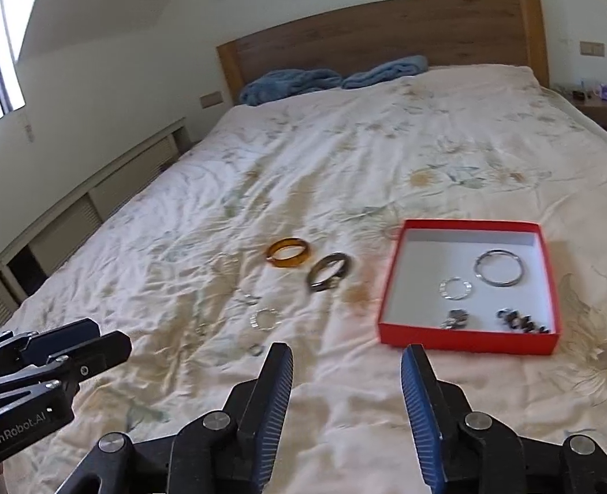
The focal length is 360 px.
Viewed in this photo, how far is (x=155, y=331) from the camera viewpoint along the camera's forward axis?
0.51 metres

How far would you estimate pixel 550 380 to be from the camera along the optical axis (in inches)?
10.95

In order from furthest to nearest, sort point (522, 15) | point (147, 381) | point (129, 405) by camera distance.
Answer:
point (522, 15) → point (147, 381) → point (129, 405)

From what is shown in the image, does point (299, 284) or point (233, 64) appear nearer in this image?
point (299, 284)

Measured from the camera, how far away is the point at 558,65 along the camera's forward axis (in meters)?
1.42

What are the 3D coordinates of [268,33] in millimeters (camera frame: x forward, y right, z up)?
(1806, -235, 1239)

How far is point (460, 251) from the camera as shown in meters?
0.48

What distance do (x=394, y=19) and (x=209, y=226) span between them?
154.2 centimetres

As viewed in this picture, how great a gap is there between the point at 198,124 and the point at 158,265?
1.94 meters

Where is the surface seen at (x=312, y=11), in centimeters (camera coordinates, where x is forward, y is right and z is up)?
(169.7, 0.8, 132.9)

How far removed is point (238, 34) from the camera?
6.188 feet

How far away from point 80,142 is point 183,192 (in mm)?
982

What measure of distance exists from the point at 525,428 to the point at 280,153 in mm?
1031

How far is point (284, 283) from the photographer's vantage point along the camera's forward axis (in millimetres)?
555

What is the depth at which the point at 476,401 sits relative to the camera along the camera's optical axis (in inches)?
11.53

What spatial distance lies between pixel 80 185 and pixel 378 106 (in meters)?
1.49

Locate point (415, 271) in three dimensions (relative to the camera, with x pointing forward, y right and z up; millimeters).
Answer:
(477, 155, -34)

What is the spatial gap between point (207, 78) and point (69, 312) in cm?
190.8

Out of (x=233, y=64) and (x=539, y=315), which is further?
(x=233, y=64)

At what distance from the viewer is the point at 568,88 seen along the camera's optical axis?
4.698 ft

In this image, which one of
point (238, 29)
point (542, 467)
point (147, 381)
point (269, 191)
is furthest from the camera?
point (238, 29)

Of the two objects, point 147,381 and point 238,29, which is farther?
point 238,29

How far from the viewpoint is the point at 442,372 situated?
0.34 metres
